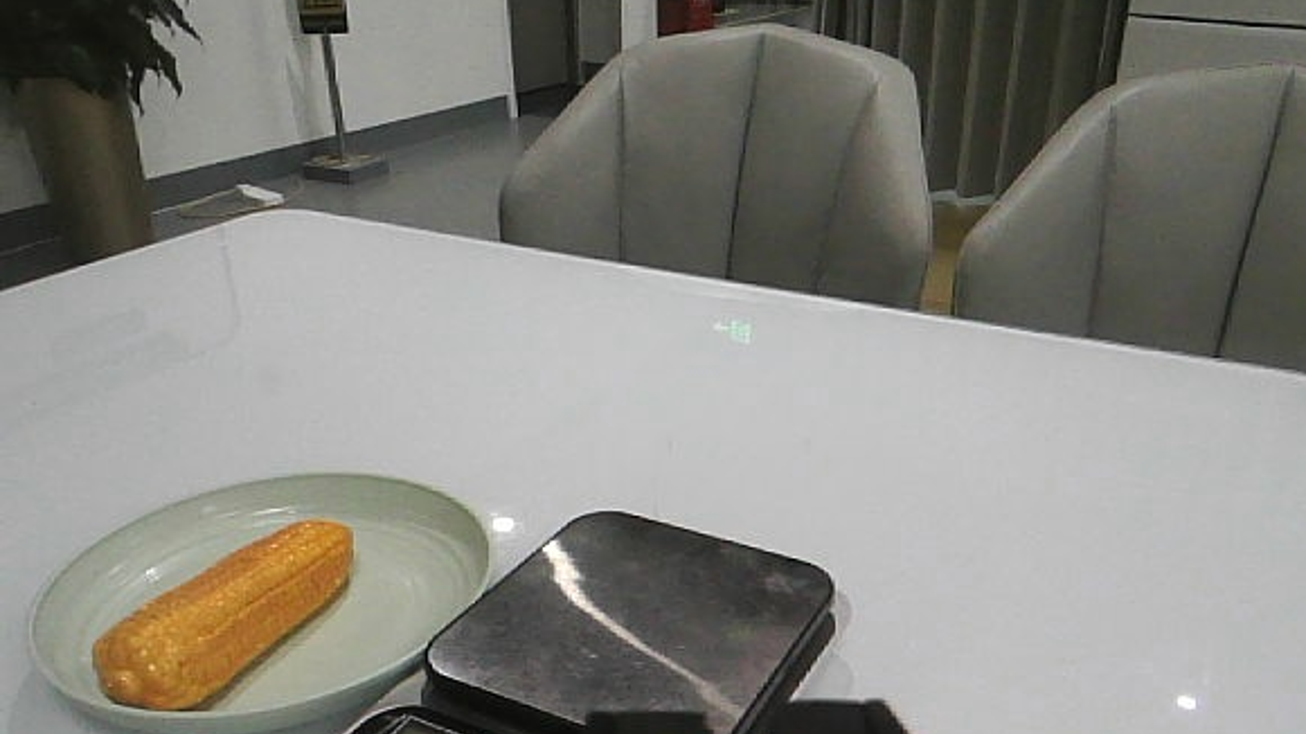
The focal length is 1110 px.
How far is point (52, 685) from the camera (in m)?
0.440
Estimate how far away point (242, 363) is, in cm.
80.3
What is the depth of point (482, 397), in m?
0.754
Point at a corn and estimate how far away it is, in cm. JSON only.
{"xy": [167, 658], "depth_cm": 43.8}
